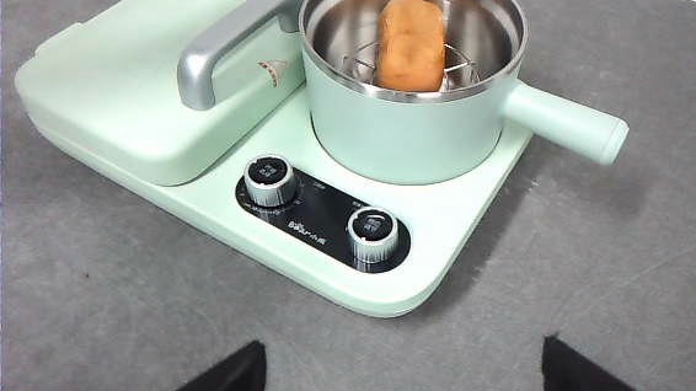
### The potato at (408,42) sideways from the fingers: how far, in m? Tell me briefly.
About 0.003 m right, I think.

### Along the gripper's forward direction, how far do the fingertips have left to the potato at (408,42), in m? Tell me briefly.
Looks like 0.287 m.

### How far above or below the gripper's pointing line is the potato at (408,42) in the wrist camera image, in m? Tell me briefly.
Around 0.051 m up, I think.

